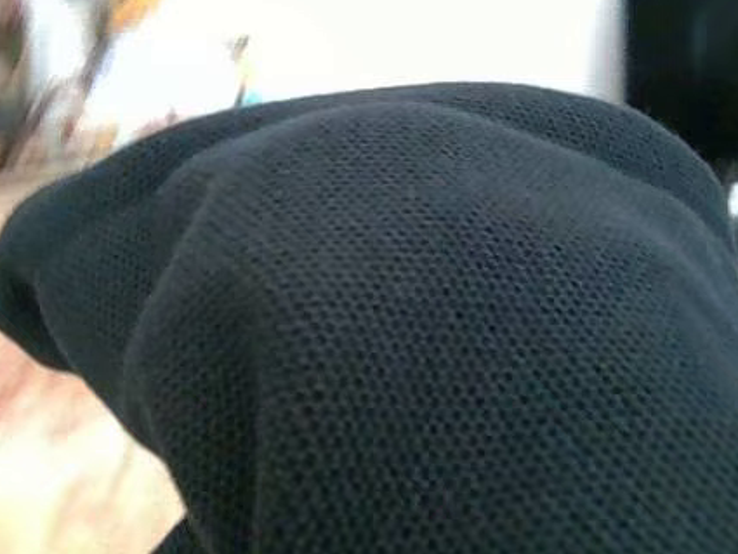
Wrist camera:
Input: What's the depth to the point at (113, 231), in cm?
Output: about 8.3 cm
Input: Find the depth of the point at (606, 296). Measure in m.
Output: about 0.060 m
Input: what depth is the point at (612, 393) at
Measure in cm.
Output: about 5.8 cm
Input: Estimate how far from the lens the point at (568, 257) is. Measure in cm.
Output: about 6.0 cm
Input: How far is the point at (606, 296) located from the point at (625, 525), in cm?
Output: about 1.9 cm
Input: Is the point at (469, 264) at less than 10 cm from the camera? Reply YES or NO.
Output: YES
